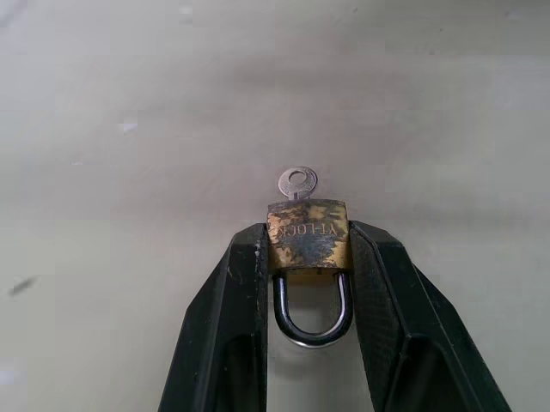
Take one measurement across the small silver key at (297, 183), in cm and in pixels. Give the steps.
Actual size: about 1.4 cm
Endpoints: (278, 183), (317, 183)
Apparent size = 317 - 278 = 39 px
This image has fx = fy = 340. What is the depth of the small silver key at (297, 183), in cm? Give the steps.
Distance from the camera = focal length * actual size / apparent size = 340 * 1.4 / 39 = 12.2 cm
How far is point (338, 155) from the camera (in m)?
0.12
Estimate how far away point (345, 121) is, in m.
0.13
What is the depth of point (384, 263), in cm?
7.1
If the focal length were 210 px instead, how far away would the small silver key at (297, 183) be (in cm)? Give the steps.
Distance from the camera = focal length * actual size / apparent size = 210 * 1.4 / 39 = 7.5 cm
